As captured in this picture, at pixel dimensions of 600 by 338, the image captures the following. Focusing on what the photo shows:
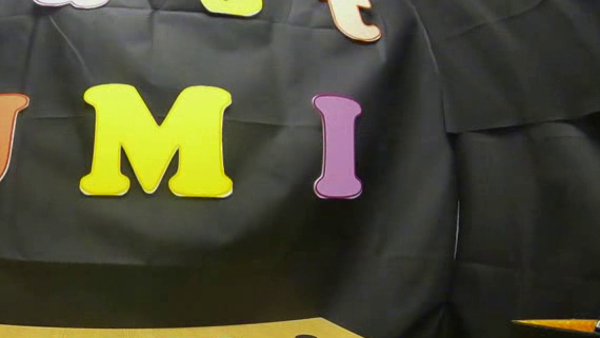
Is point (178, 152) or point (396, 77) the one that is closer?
point (178, 152)

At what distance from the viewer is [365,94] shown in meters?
0.962

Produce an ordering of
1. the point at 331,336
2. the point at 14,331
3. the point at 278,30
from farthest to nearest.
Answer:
the point at 278,30
the point at 331,336
the point at 14,331

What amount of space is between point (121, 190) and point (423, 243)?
31.98 inches

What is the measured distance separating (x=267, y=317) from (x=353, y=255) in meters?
0.293

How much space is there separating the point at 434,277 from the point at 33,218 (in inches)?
41.63

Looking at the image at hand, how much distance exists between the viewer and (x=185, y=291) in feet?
2.088

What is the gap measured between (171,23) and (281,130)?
393 millimetres

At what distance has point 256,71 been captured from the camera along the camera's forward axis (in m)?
0.802

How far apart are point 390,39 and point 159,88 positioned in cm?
76.9

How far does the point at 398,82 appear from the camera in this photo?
1.019 m

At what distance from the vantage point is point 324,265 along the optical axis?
82.4cm

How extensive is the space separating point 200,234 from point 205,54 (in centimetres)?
47.4

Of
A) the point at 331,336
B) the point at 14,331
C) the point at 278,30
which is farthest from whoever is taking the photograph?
the point at 278,30

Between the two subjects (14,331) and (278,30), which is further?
(278,30)

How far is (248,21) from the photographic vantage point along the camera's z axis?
2.722 feet

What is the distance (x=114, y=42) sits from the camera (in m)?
0.643

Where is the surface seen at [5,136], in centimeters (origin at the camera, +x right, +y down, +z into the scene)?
(-57.2, -10.9, 49.2)

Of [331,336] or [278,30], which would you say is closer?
[331,336]

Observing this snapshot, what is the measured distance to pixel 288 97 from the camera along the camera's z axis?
0.831 meters

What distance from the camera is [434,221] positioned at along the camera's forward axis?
36.75 inches

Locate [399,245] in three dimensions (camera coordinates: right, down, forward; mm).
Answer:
(293, 218, 909)

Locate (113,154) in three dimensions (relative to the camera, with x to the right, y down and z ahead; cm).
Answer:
(-36.5, -4.3, 59.8)
